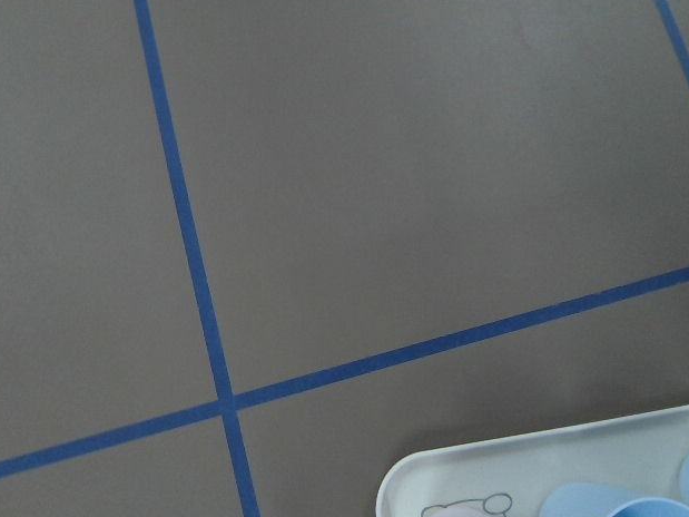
What's the distance to the point at (218, 172) from the camera position in mm? Just the number.
370
distance the point at (519, 26) and the point at (483, 344)
(Unit: mm) Just the number.
250
Looking at this photo, what's the depth of the point at (414, 28) in mm? Just the number.
401
How far does the camera sit from the point at (360, 259) in mm? Just the number.
363
How far is the point at (414, 28) to the point at (360, 259) in mm? Just the number.
187
camera to the point at (519, 26) distance pls
(Unit: mm) Just the number.
406
Where along the depth axis is the point at (483, 344), counting from the camera in mm? Just the number.
356
distance camera the point at (470, 194)
(Unit: mm) Just the number.
377
